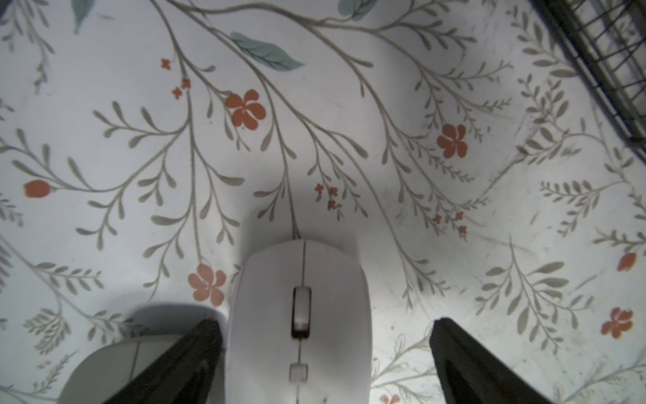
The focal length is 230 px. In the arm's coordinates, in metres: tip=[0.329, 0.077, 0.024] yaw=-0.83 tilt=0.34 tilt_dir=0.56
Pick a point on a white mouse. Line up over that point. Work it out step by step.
White mouse: at (281, 368)
Going straight down, the gripper lands at: (323, 329)
Gap right in the picture ≈ -0.015 m
Gap up in the picture ≈ -0.004 m
Picture right, in the arm's axes = (cos(yaw), sin(yaw)) = (cos(-0.83), sin(-0.83)) = (0.675, -0.738)
Picture up, in the arm's axes = (-sin(yaw), cos(yaw)) = (0.738, 0.675)
Move = gap right · picture right + gap up · picture up = -0.015 · (0.675, -0.738) + (-0.004) · (0.738, 0.675) = (-0.013, 0.008) m
New position = tip + move = (0.329, 0.077) + (-0.013, 0.008) = (0.316, 0.085) m
Distance to move = √((-0.013)² + 0.008²) = 0.015 m
Already lined up (within 0.02 m)? 0.015 < 0.02, so yes
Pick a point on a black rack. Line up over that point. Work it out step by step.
Black rack: at (577, 21)
Going straight down, the gripper lands at: (323, 329)
Gap right in the picture ≈ 0.102 m
Gap up in the picture ≈ 0.116 m
Picture right, in the arm's axes = (cos(yaw), sin(yaw)) = (cos(-0.83), sin(-0.83)) = (0.675, -0.738)
Picture up, in the arm's axes = (-sin(yaw), cos(yaw)) = (0.738, 0.675)
Move = gap right · picture right + gap up · picture up = 0.102 · (0.675, -0.738) + 0.116 · (0.738, 0.675) = (0.154, 0.003) m
New position = tip + move = (0.329, 0.077) + (0.154, 0.003) = (0.483, 0.080) m
Distance to move = √(0.154² + 0.003²) = 0.154 m
Already lined up (within 0.02 m)? 0.154 ≥ 0.02, so no
